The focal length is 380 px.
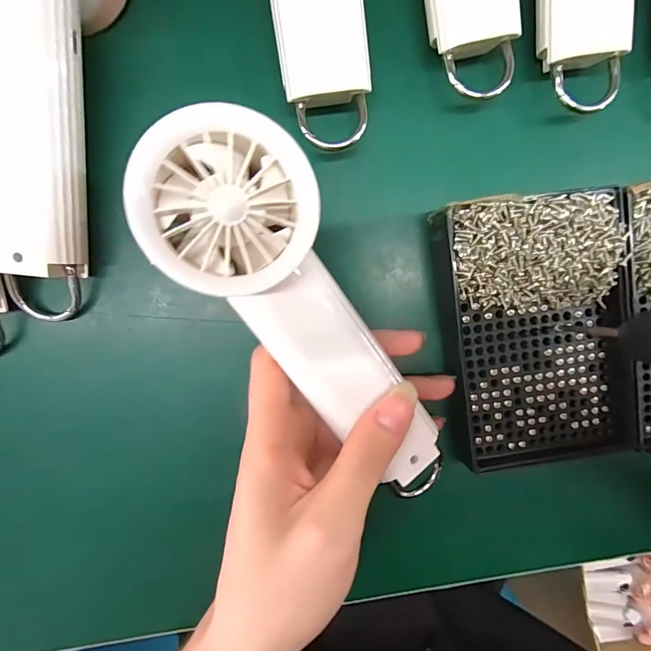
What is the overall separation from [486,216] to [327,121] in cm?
10.4

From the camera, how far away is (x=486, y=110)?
8.05 inches

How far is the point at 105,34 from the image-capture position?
7.05 inches

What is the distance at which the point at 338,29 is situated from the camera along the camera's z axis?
174 mm

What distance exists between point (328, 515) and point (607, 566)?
999 millimetres

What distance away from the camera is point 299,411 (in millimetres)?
179

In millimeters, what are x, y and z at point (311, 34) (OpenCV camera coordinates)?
(-6, -131, 175)

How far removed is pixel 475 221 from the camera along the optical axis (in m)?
0.184

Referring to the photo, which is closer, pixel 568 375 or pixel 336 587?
pixel 336 587

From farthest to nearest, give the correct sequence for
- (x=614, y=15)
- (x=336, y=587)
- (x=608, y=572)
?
(x=608, y=572) → (x=614, y=15) → (x=336, y=587)

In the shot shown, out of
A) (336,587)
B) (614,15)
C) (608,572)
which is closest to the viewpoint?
(336,587)

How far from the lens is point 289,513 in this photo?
14.9 cm

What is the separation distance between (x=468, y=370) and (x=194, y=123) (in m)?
0.165

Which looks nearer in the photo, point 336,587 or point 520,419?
point 336,587

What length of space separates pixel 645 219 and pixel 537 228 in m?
0.056

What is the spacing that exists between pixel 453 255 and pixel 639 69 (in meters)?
0.146

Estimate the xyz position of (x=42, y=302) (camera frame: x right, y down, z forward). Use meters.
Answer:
(-0.146, -0.012, 0.201)

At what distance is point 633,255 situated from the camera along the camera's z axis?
0.189 m

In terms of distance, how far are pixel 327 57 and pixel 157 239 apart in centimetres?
11.9

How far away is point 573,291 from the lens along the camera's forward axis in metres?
0.194

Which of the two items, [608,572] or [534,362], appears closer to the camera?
[534,362]

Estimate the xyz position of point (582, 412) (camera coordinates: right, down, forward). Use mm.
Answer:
(138, 47, 206)

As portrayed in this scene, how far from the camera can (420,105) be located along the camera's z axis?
0.674ft
